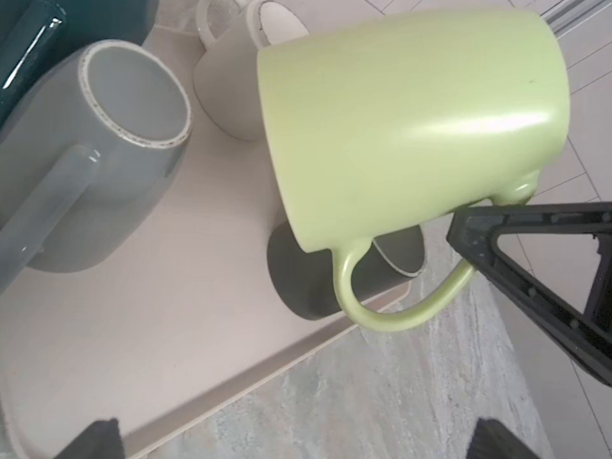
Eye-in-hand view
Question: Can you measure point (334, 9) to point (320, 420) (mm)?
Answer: 462mm

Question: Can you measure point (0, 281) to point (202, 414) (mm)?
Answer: 135mm

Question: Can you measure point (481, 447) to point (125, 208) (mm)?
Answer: 158mm

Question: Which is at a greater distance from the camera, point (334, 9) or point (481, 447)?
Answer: point (334, 9)

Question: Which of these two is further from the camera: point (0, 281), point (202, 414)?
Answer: point (202, 414)

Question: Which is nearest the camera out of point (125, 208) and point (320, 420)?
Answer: point (125, 208)

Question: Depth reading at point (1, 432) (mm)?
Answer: 195mm

